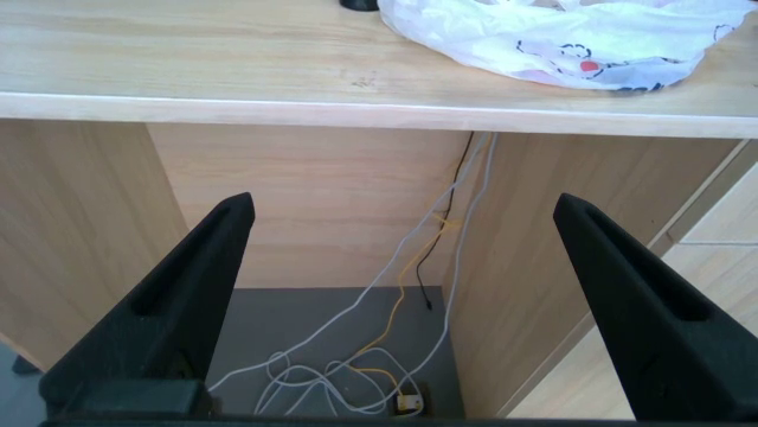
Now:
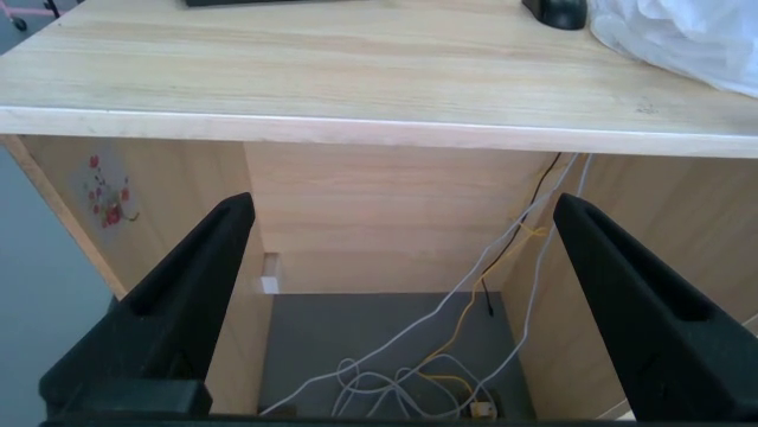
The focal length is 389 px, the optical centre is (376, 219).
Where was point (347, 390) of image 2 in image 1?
[275, 383]
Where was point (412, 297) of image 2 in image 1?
[350, 291]
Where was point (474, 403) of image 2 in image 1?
[400, 396]
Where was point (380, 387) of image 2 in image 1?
[308, 380]
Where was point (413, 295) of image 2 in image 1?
[351, 289]
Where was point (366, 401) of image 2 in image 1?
[293, 394]
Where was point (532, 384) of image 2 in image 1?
[461, 378]
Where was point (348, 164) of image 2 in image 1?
[259, 156]
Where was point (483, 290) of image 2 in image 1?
[419, 284]
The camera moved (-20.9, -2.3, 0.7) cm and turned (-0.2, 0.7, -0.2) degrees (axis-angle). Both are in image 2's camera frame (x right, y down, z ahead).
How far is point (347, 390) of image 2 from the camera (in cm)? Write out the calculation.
Same point in image 1: (275, 383)
Lens distortion: small
Without the rotation = (275, 383) rotated by (0.2, -0.7, 0.2) degrees = (269, 382)
Parallax in x = 269 - 347 = -78 px
Pixels from centre = 269 - 376 = -107 px
Depth = (focal length * move right - pixels from centre * move ahead) / parallax = (389 * (-20.9) - (-107) * 0.7) / (-78) = (-8130.1 - (-74.9)) / (-78) = -8055.2 / (-78) = 103.3 cm
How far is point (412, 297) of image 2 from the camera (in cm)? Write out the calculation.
Same point in image 1: (350, 291)
Lens distortion: small
Without the rotation = (350, 291) rotated by (0.2, -0.7, 0.2) degrees = (345, 290)
Parallax in x = 345 - 412 = -67 px
Pixels from centre = 345 - 376 = -31 px
Depth = (focal length * move right - pixels from centre * move ahead) / parallax = (389 * (-20.9) - (-31) * 0.7) / (-67) = (-8130.1 - (-21.7)) / (-67) = -8108.4 / (-67) = 121.0 cm
